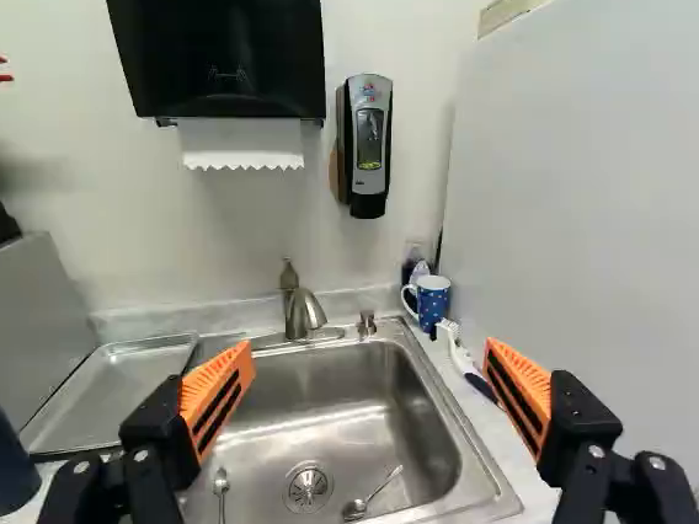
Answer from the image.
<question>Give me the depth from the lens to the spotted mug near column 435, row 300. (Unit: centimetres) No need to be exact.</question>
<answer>71 cm</answer>
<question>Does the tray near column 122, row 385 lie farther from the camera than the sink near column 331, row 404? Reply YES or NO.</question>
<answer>NO</answer>
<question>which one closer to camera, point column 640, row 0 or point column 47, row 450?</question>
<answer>point column 640, row 0</answer>
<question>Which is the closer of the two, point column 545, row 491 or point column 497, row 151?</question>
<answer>point column 545, row 491</answer>
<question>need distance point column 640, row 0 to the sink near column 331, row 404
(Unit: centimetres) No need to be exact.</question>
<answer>86 cm</answer>
